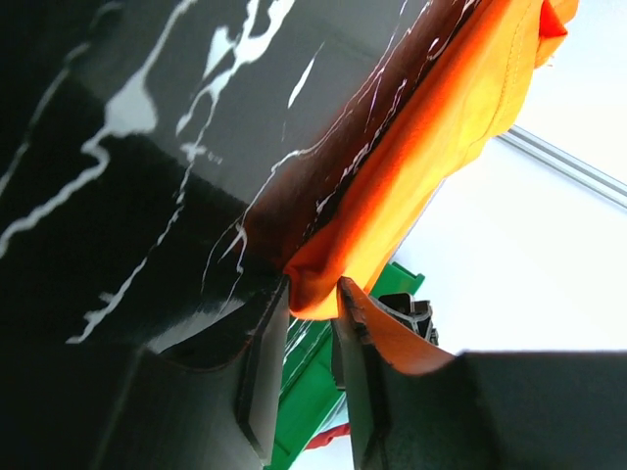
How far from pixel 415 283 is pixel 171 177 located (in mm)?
502

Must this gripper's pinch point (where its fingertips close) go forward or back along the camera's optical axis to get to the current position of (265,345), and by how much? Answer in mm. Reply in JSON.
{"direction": "back", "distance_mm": 56}

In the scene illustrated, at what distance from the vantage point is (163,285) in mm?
83

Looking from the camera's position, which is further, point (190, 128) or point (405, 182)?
point (405, 182)

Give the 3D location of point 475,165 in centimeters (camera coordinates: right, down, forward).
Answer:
(32.5, -14.7, 76.9)

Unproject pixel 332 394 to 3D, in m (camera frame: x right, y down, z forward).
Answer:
(0.024, 0.214, 0.525)

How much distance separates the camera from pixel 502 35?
164 millimetres

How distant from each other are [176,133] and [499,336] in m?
0.777

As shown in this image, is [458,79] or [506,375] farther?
[458,79]

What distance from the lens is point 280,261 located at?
0.142m

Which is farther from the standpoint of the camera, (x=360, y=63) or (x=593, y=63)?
(x=593, y=63)

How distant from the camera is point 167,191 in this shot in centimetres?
6.6

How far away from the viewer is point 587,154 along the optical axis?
681mm

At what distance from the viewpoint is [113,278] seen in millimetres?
67

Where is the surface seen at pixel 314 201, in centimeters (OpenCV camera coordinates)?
(0.0, -1.3, 13.5)

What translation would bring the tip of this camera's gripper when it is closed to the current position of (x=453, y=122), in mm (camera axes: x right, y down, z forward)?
(65, -72, 25)

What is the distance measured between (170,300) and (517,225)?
0.777 meters

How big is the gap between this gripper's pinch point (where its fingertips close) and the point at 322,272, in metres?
0.009

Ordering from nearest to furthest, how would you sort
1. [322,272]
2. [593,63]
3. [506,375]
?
[506,375]
[322,272]
[593,63]

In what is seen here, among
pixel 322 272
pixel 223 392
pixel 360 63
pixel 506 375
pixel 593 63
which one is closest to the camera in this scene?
pixel 506 375

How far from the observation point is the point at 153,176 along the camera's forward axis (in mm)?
61

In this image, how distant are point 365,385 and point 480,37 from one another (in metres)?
0.144

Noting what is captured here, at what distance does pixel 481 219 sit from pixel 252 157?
750mm

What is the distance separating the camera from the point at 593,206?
717 millimetres

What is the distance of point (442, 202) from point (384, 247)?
60.4cm

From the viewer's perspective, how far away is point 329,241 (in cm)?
14.7

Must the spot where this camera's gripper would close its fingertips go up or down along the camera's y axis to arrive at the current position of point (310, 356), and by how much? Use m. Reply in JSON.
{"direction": "down", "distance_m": 0.140}
